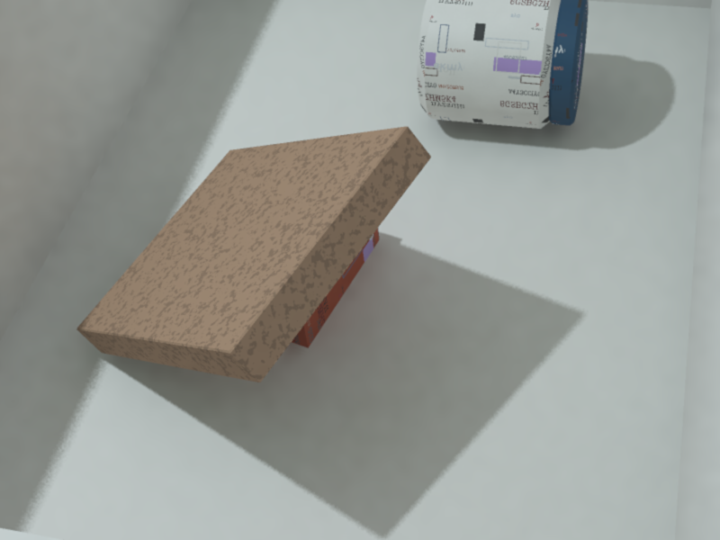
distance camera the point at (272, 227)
56.2 cm
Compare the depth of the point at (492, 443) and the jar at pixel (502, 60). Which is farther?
the jar at pixel (502, 60)
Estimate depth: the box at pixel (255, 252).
55.3 cm
